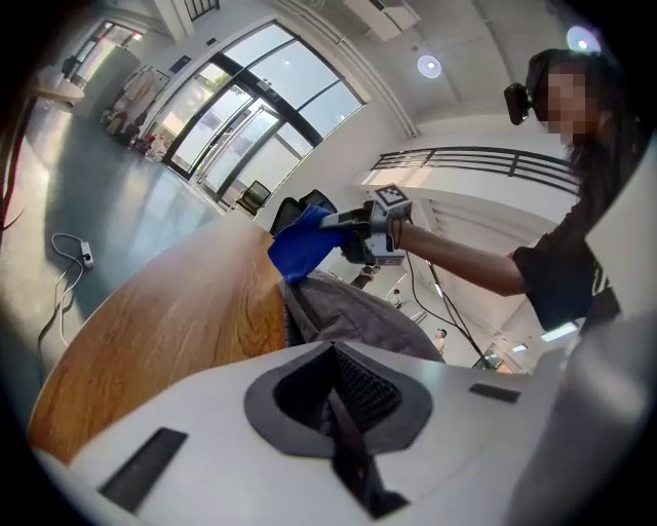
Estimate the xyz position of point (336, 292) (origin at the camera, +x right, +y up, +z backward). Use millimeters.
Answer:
(8, -47, -261)

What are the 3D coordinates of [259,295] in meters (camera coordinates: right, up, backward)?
(-0.143, -0.061, -0.288)

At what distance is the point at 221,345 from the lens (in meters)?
0.145

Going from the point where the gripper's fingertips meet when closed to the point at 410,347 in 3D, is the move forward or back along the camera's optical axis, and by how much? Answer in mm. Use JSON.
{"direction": "forward", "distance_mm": 52}

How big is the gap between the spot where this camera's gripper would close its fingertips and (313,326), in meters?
0.117

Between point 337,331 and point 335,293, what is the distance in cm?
7.4

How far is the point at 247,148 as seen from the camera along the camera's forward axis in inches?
109.09

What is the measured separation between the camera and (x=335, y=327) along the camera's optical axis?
197 mm

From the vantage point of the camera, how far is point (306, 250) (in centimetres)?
31.7

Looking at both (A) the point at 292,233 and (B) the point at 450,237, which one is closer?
(A) the point at 292,233

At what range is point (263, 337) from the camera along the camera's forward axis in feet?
0.679

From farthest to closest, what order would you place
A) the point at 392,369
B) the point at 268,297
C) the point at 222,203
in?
the point at 222,203, the point at 268,297, the point at 392,369

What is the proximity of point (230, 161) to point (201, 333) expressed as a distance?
162.27 inches

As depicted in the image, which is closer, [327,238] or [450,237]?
[327,238]

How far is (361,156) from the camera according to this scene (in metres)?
3.414

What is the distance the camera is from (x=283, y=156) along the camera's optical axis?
3127mm

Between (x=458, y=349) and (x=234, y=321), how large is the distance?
5782 mm

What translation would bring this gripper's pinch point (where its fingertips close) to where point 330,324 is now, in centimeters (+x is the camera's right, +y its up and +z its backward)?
(-1.0, -2.7, -9.3)

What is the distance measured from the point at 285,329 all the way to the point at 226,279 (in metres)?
0.138

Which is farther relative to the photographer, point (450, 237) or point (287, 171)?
point (287, 171)

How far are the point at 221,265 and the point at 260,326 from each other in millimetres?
146

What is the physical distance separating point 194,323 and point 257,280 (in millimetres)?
189

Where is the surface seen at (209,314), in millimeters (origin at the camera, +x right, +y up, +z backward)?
(-157, -65, -165)

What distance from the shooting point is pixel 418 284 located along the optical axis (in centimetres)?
571.1

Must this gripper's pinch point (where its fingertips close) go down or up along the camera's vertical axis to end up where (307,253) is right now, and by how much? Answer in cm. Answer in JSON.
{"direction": "up", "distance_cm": 7.7}

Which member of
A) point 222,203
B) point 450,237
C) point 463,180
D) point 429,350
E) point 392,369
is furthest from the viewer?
point 222,203

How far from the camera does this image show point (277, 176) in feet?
10.632
